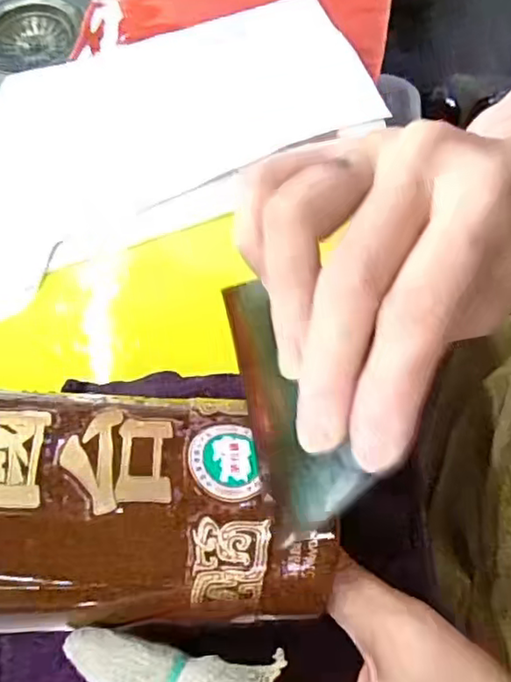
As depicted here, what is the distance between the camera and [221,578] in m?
0.20

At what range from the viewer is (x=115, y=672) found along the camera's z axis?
0.628 ft

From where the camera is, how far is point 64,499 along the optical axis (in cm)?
19.0

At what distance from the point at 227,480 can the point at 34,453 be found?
5.9 cm

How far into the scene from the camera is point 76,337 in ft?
1.16

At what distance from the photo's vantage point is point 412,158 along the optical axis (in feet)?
0.59

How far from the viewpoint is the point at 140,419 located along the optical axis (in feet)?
0.69

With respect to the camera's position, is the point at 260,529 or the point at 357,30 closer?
the point at 260,529

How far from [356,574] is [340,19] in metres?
0.38

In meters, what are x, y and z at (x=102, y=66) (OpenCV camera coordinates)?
(-0.106, -0.191, 0.440)

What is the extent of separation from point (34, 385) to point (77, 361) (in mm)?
26

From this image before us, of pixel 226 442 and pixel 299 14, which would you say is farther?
pixel 299 14

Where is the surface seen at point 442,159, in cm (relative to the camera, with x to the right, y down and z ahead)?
(5.3, -5.2, 17.6)

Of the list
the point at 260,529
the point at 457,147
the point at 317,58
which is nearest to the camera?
the point at 457,147

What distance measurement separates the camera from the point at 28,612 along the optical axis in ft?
0.66

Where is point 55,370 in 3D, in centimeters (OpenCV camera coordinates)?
(-10.9, 1.6, 35.0)

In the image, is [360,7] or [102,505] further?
[360,7]

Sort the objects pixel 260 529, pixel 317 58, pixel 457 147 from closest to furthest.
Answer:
pixel 457 147 < pixel 260 529 < pixel 317 58

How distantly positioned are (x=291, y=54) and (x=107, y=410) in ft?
1.11

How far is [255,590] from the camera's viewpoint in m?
0.20

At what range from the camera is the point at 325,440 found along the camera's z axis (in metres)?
0.18

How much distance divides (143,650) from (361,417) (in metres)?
0.10

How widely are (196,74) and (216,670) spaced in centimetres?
39.4
